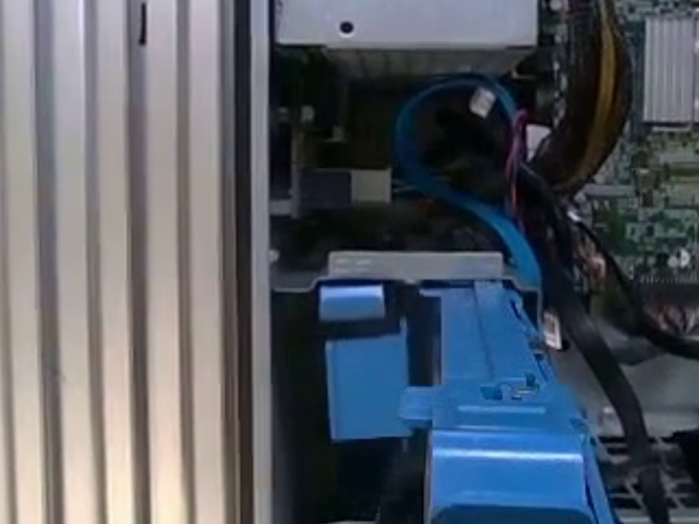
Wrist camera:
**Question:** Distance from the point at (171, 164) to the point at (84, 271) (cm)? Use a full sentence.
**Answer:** The direct distance between the point at (84, 271) and the point at (171, 164) works out to 6 centimetres.

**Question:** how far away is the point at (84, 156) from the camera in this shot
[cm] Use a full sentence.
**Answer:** By my estimate, the point at (84, 156) is 38 centimetres from the camera.

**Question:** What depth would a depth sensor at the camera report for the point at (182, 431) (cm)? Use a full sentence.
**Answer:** The image puts the point at (182, 431) at a depth of 39 centimetres.

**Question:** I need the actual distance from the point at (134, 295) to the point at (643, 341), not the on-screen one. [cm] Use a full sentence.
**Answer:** The distance from the point at (134, 295) to the point at (643, 341) is 22 centimetres.

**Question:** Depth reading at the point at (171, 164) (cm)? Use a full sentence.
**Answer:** The point at (171, 164) is at a depth of 38 centimetres.

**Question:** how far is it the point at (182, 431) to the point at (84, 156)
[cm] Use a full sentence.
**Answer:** The estimated distance from the point at (84, 156) to the point at (182, 431) is 13 centimetres.

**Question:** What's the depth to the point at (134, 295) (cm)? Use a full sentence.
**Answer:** From the lens, the point at (134, 295) is about 38 centimetres away.

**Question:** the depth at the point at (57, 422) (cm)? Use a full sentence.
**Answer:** The distance between the lens and the point at (57, 422) is 39 centimetres.

